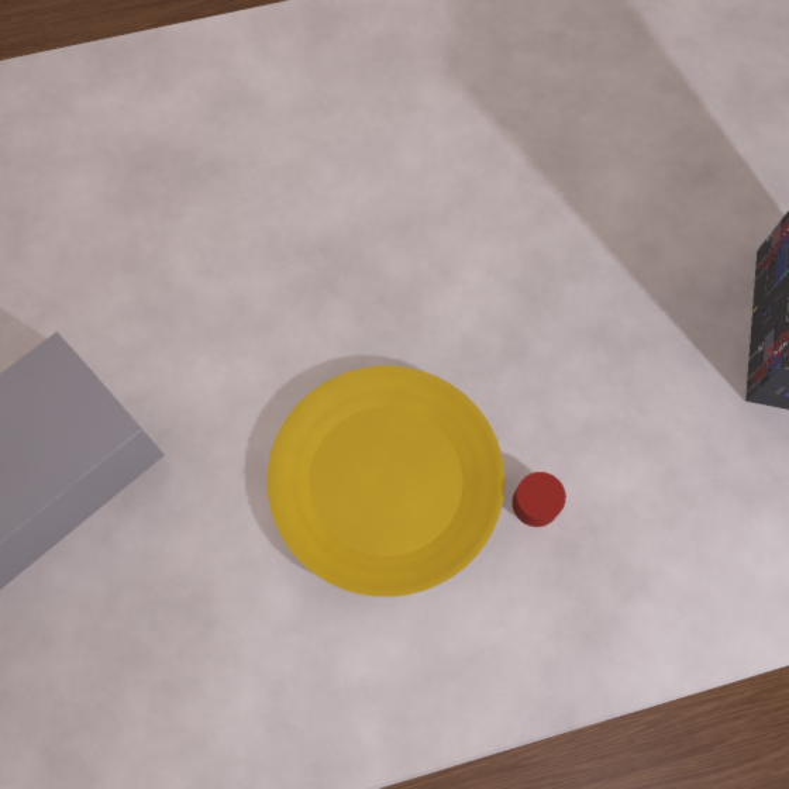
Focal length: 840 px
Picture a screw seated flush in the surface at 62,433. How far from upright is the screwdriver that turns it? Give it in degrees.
Approximately 0°
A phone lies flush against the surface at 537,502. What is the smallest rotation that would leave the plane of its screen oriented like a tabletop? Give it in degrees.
Approximately 0°
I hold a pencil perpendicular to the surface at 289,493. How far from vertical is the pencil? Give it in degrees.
Approximately 24°
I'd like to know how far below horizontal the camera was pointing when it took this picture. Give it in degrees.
Approximately 70°
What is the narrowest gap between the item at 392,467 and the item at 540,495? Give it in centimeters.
Approximately 0.6 cm
